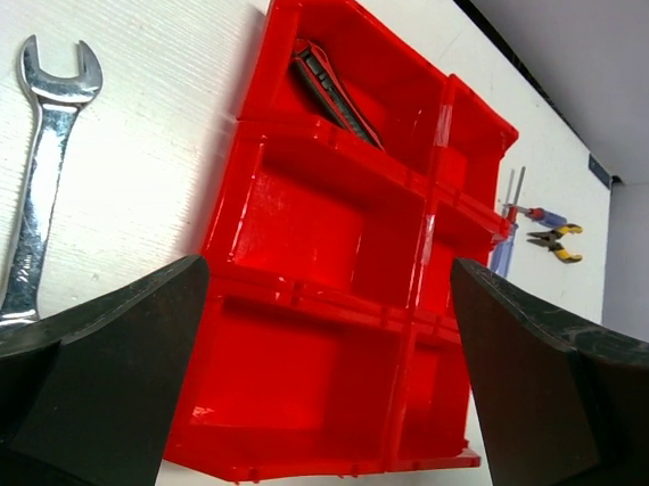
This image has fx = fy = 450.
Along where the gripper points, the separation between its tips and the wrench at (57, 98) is 16.2 cm.
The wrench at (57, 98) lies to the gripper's left.
